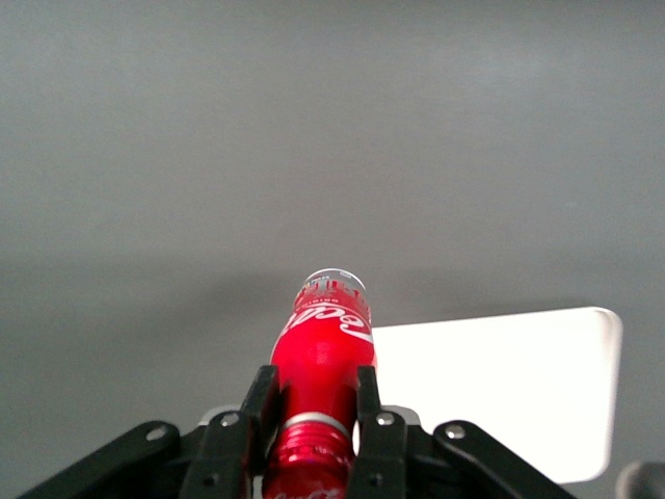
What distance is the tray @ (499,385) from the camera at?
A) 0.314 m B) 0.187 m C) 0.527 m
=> C) 0.527 m
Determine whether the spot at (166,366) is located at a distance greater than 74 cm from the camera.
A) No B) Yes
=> A) No
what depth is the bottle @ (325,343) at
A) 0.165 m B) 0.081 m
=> A) 0.165 m
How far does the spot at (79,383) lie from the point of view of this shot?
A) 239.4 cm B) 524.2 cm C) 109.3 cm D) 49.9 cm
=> D) 49.9 cm
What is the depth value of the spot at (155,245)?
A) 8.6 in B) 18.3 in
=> B) 18.3 in
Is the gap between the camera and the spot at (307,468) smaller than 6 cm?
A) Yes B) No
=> B) No
